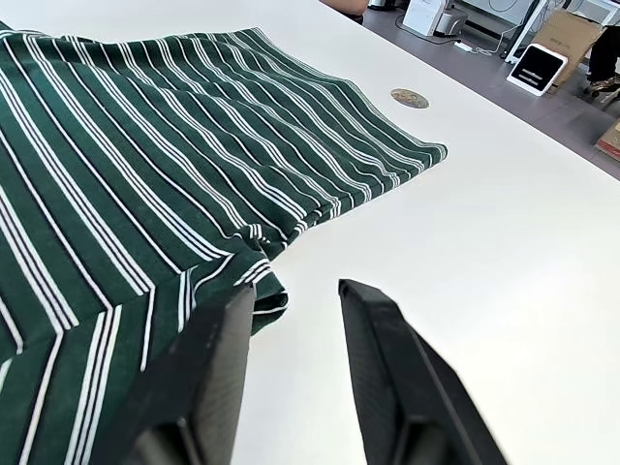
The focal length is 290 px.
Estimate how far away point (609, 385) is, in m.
0.173
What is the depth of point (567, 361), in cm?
17.9
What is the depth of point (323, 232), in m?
0.213
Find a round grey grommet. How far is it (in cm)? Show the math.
Pixel: (409, 99)
Endpoints: (390, 93), (428, 103)
Apparent span = √((428 − 390)² + (103 − 93)²) = 39 px
True span ≈ 4.9 cm
Distance = focal length × true span ÷ apparent span = 290 × 4.9 ÷ 39 = 36.4 cm
